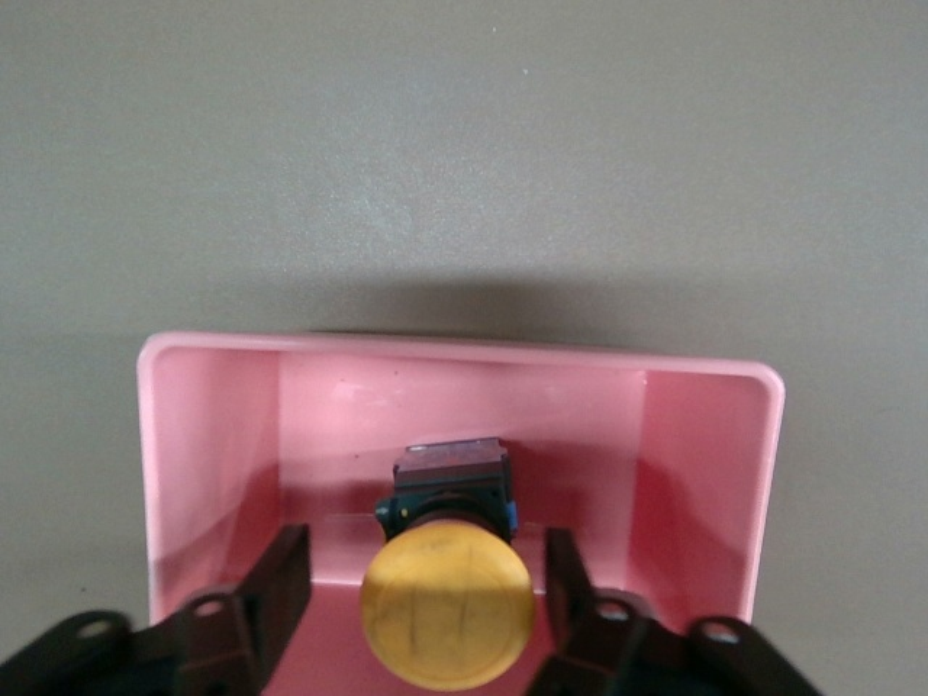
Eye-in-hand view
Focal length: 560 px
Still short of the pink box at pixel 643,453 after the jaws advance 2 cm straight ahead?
yes

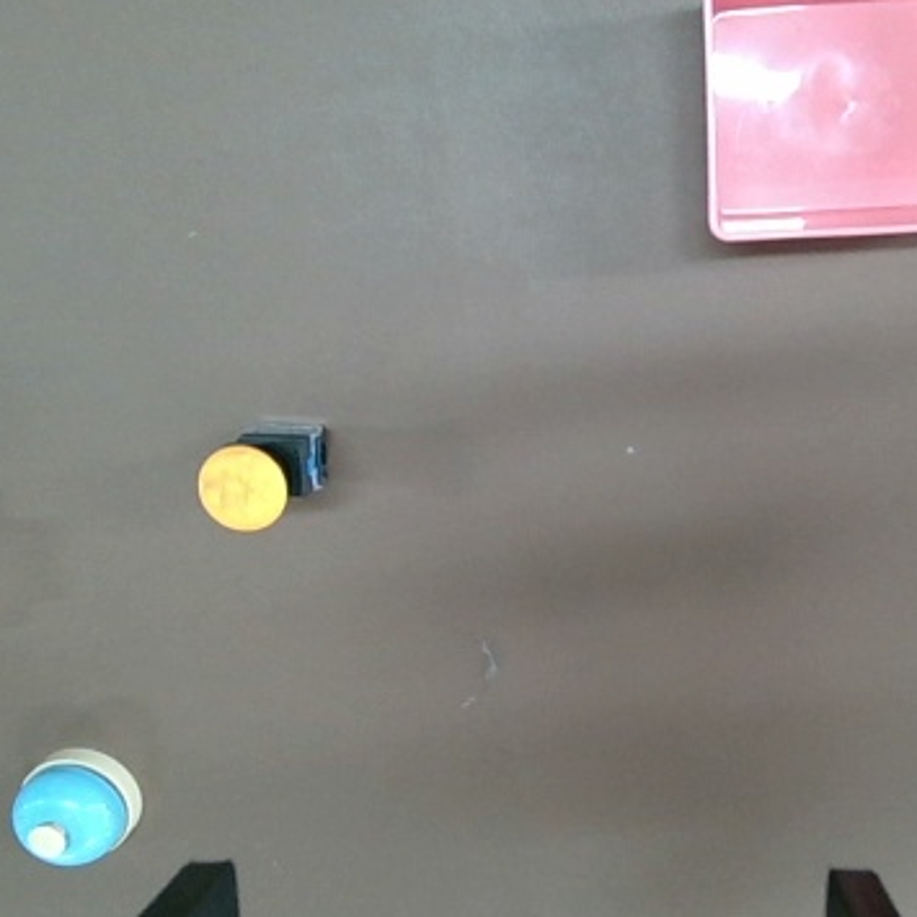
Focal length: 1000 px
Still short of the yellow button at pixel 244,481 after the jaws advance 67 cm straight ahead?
no

